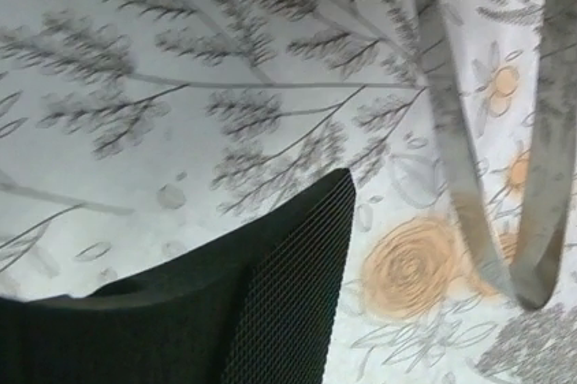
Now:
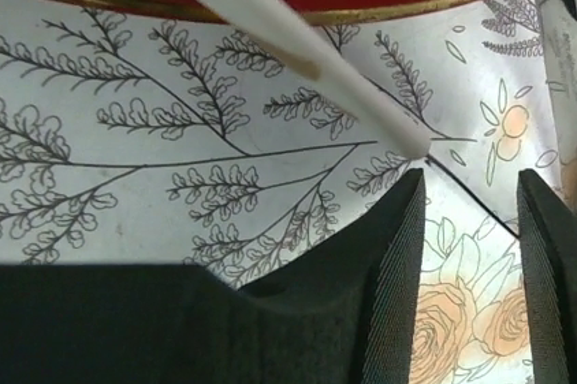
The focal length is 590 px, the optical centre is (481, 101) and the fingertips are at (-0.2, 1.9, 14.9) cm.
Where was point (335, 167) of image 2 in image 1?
[344, 103]
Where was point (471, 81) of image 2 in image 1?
[465, 41]
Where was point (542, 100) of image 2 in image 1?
[530, 64]
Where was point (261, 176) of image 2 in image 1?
[282, 104]
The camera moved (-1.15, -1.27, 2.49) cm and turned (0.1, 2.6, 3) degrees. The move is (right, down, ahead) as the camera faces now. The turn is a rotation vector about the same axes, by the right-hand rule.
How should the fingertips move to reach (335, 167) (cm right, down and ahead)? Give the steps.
Same point in image 1: (344, 103)
Lens distortion: small
With the camera's turn undone = (344, 103) rotated by (-0.1, -2.6, -3) degrees = (316, 112)
Parallax in y = 112 - 167 = -55 px
Pixels from centre = 112 - 101 = 11 px
Depth = (focal length · move down - pixels from centre · move ahead) / parallax = (590 · (-1.27) - 11 · 2.49) / (-55) = (-749.3 - 27.39) / (-55) = -776.69 / (-55) = 14.1 cm
Right of the camera = (x - centre x) · depth / focal length = (335 - 481) · 14.1 / 590 = -3.5 cm
Down from the camera = (y - centre y) · depth / focal length = (167 - 101) · 14.1 / 590 = 1.6 cm
From the fingertips = (right, down, depth) - fingertips = (-3.5, 1.6, 14.1) - (-0.2, 1.9, 14.9) = (-3.3, -0.3, -0.8) cm
Between the fingers? maybe
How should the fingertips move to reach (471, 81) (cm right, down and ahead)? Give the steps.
Same point in image 1: (465, 41)
Lens distortion: small
With the camera's turn undone = (465, 41) rotated by (-0.1, -2.6, -3) degrees = (435, 44)
Parallax in y = 44 - 81 = -37 px
Pixels from centre = 44 - 101 = -57 px
Depth = (focal length · move down - pixels from centre · move ahead) / parallax = (590 · (-1.27) - (-57) · 2.49) / (-37) = (-749.3 - (-141.93)) / (-37) = -607.37 / (-37) = 16.4 cm
Right of the camera = (x - centre x) · depth / focal length = (471 - 481) · 16.4 / 590 = -0.3 cm
Down from the camera = (y - centre y) · depth / focal length = (81 - 101) · 16.4 / 590 = -0.6 cm
From the fingertips = (right, down, depth) - fingertips = (-0.3, -0.6, 16.4) - (-0.2, 1.9, 14.9) = (-0.1, -2.5, 1.5) cm
Between the fingers? no
